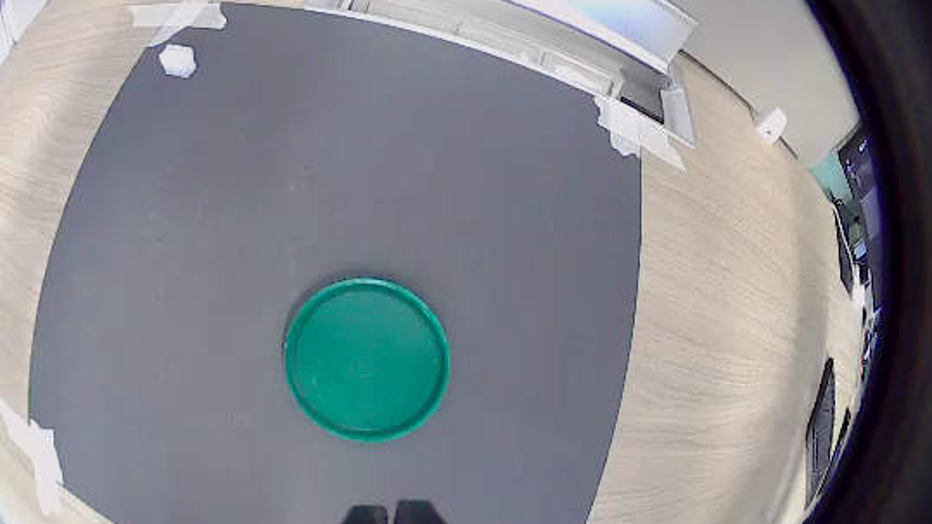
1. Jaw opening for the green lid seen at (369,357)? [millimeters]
Approx. 86 millimeters.
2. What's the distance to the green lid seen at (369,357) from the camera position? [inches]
Approx. 10.1 inches.
